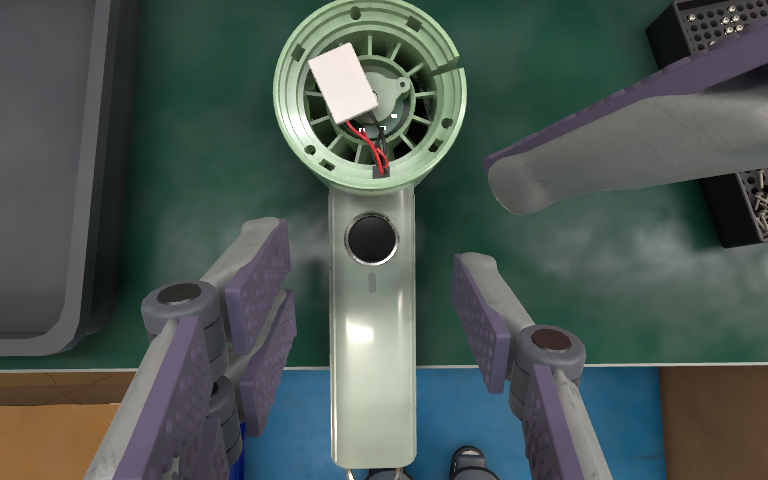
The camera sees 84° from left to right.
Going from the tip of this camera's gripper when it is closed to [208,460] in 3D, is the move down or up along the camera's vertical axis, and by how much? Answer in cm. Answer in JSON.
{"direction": "down", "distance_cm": 2.4}

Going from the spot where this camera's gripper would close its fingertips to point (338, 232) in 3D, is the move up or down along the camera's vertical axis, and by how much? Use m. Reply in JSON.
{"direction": "up", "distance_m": 0.022}

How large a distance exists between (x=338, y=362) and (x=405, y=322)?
0.096 ft

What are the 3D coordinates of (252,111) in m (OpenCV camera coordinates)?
(-0.063, -0.061, 0.203)

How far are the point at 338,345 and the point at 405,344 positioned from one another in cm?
2.5

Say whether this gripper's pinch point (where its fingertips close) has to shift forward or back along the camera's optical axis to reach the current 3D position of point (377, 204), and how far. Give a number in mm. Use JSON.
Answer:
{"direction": "forward", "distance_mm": 26}

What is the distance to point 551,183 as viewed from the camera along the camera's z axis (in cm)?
7.1

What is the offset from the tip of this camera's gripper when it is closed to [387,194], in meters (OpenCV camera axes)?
(0.005, -0.036, 0.026)

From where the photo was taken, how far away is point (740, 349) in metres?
0.191

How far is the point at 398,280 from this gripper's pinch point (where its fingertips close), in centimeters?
2.9

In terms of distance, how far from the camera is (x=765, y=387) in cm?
66.9

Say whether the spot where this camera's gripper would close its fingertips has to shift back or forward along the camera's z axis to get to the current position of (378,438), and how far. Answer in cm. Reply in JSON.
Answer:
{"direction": "forward", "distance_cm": 2.7}

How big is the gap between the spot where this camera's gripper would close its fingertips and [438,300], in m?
0.067

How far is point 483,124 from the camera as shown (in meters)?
0.204

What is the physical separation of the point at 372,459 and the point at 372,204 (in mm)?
95

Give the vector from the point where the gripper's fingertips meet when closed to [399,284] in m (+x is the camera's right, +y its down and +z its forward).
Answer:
(0.009, -0.003, 0.027)

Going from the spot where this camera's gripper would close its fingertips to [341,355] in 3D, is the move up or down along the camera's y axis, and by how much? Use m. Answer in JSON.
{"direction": "down", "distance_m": 0.024}

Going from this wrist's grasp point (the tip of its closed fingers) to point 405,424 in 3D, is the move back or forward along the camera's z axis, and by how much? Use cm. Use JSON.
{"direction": "forward", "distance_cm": 2.9}

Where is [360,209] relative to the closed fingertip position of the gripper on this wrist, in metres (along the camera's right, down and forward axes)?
(-0.005, -0.031, 0.026)

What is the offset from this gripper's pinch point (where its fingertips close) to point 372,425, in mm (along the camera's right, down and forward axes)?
(-1, 50, 27)
